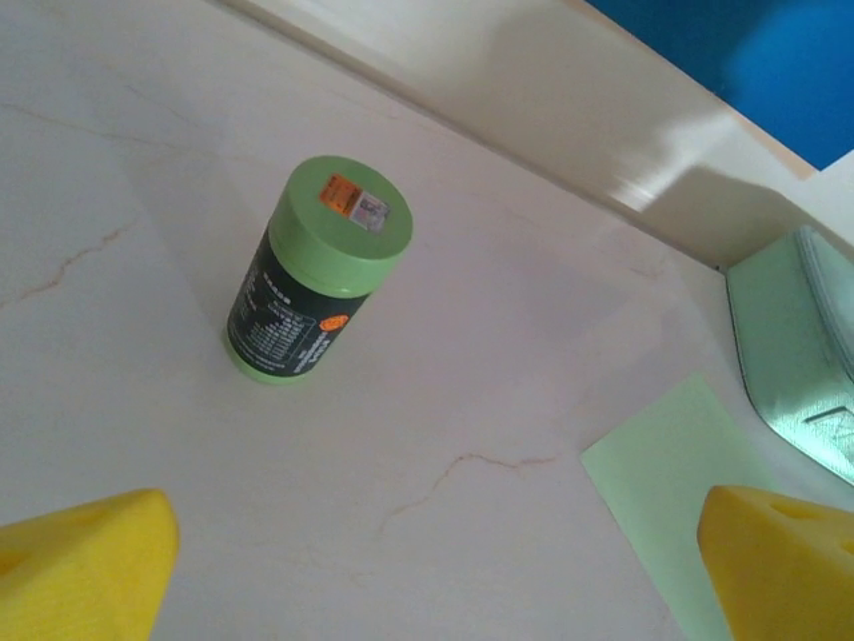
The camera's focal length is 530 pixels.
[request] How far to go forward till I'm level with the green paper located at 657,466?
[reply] Looks like 22.1 cm.
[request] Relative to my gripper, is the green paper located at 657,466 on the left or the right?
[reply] From what I can see, right.
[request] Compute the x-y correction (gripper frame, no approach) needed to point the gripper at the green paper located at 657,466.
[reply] Move the gripper 16.0 cm to the right and 18.2 cm down.
